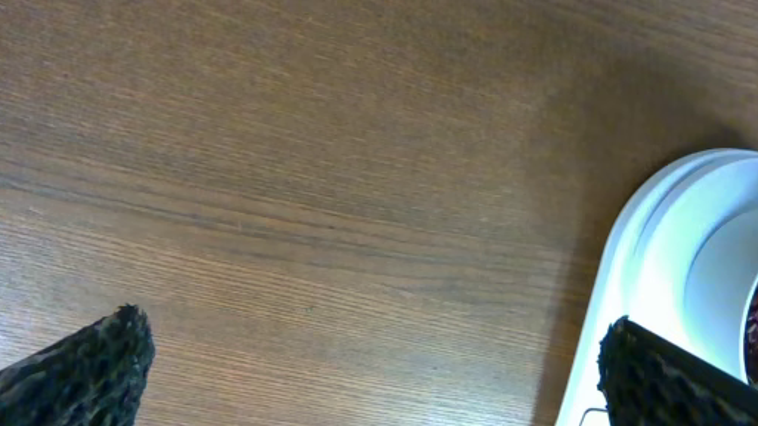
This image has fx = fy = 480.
Prompt: How far in front of the tool tip does the bowl seen at (736,252) sit along the tool axis, ignoring sideways offset, in cm? Digits only.
Response: 11.9

Prompt: How far does the hand have to reach forward to get level with the scale seen at (717,184), in cm? Digits only.
Response: 15.3

Prompt: Should the TCP slide left or right to align with the bowl seen at (736,252)?
Response: right

Prompt: What lateral correction lines the TCP up with the scale seen at (717,184), in cm? Digits only. Use signs: + is right.
Response: 17.6

